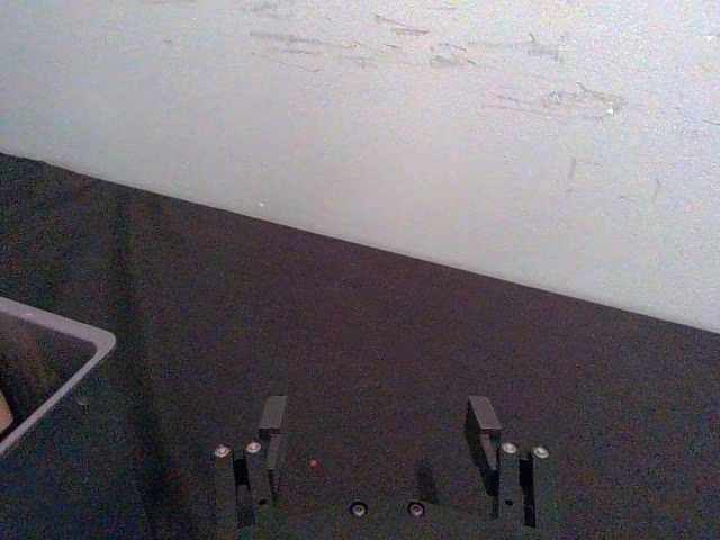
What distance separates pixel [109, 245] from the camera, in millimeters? 357 mm
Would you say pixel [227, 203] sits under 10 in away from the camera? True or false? False
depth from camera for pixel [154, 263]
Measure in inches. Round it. 14 in
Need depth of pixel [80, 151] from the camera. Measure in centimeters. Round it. 45 cm
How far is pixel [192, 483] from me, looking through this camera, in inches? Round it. 9 in
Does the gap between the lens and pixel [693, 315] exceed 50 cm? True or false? False
